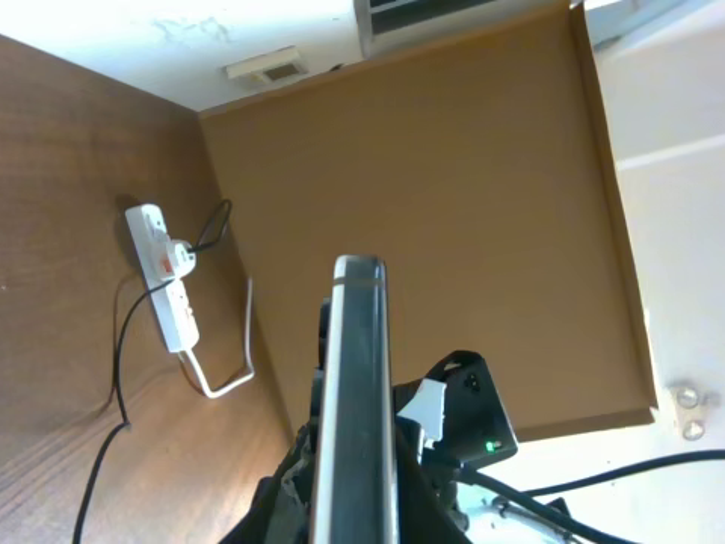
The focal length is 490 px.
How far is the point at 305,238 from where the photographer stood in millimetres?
1031

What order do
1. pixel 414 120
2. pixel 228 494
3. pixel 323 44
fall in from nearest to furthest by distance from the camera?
1. pixel 228 494
2. pixel 323 44
3. pixel 414 120

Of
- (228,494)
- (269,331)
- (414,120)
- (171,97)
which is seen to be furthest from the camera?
(269,331)

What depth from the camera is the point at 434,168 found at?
3.228ft

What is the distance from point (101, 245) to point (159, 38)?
0.27 meters

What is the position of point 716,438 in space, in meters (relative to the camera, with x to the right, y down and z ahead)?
(1.861, 0.877, 2.554)

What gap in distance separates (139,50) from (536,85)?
2.321 ft

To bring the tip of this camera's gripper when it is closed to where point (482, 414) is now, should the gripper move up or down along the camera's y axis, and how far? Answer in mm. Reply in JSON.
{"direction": "down", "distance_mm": 49}

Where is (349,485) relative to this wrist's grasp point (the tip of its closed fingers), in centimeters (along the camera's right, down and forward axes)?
(0.0, -0.5, -2.9)

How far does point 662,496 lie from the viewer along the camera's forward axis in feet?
8.60

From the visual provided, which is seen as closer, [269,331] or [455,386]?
[455,386]

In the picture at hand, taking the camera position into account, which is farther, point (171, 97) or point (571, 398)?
point (571, 398)

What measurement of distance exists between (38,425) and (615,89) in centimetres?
234.3

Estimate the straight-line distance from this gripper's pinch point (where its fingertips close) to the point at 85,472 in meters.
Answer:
0.48

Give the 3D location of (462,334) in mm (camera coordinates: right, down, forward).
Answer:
(210, 131, 1026)

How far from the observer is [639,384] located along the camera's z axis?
1006 millimetres

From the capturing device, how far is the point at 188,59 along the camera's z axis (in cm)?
70.6

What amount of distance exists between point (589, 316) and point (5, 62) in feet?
3.33

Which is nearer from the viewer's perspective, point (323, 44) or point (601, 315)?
point (323, 44)

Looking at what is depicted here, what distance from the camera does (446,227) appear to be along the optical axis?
3.277ft

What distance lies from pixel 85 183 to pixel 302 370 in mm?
633

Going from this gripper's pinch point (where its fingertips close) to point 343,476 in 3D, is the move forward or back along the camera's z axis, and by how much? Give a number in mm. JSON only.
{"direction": "back", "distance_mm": 28}

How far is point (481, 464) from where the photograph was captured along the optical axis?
11.45 inches

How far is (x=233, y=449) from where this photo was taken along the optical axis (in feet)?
2.62

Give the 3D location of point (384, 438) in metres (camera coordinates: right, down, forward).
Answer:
(0.003, 0.025, 0.073)

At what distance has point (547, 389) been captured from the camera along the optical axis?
40.35 inches

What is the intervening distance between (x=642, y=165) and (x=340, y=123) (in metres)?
1.95
